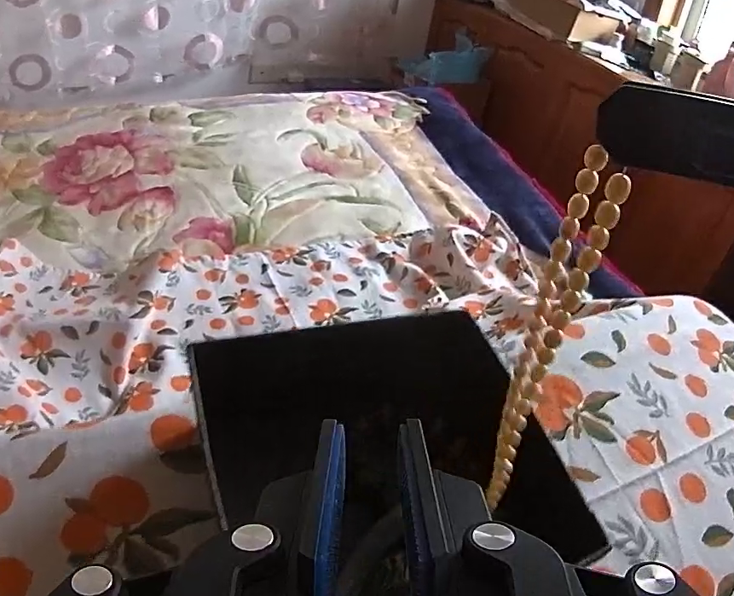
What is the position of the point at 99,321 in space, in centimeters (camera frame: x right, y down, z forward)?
(-32.1, 2.8, 57.1)

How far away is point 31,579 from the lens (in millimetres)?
159

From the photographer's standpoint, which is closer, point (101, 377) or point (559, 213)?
point (101, 377)

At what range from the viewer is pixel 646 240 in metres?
1.338

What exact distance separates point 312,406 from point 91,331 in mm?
452

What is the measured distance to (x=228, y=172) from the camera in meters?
0.926

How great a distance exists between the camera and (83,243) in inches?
28.51

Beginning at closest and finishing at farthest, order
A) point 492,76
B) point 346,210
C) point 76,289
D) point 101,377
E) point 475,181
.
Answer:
point 101,377 < point 76,289 < point 346,210 < point 475,181 < point 492,76

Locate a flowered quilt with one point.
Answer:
(101, 187)

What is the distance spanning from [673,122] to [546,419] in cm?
21.0

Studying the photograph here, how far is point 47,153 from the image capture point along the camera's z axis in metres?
0.884

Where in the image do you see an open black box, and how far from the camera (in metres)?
[340,374], 0.227 metres

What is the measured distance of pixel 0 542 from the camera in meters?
0.166

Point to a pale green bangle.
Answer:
(366,570)

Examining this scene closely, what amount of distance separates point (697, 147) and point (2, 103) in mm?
2064

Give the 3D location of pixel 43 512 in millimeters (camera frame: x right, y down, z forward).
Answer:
(-141, 92, 183)

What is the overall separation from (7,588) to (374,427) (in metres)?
0.184

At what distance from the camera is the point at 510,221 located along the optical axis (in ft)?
3.194

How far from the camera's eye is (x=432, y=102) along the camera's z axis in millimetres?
1315

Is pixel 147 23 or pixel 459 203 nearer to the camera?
pixel 459 203
